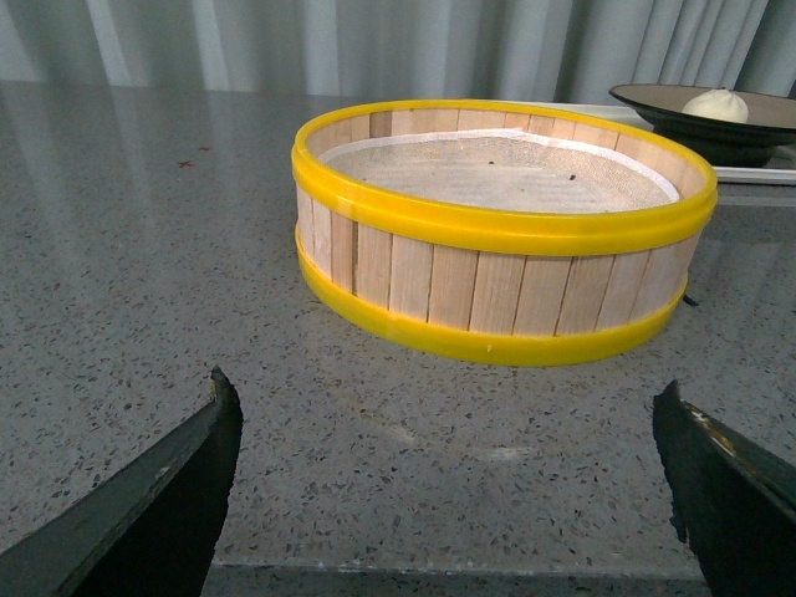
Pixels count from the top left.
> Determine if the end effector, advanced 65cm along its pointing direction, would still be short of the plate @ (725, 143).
no
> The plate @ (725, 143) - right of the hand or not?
yes
